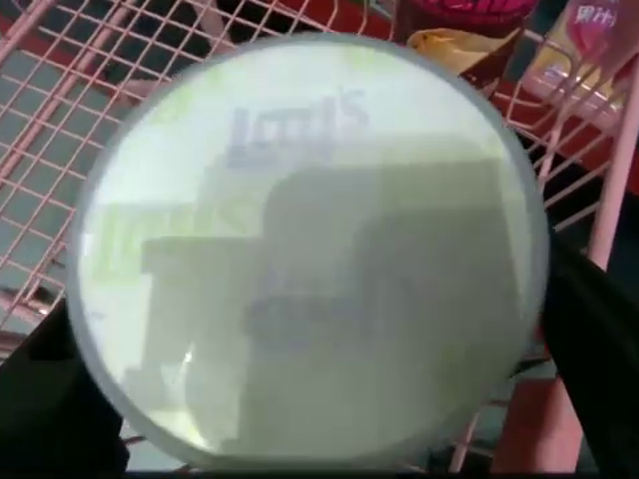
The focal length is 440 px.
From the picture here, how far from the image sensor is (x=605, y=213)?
0.162 meters

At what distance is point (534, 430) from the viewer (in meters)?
0.143

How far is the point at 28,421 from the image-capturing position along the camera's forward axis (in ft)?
0.225

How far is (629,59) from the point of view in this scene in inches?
7.73

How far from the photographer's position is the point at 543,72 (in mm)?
439

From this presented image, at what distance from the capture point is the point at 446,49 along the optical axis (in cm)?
21.4

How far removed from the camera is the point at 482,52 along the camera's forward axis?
0.213 m
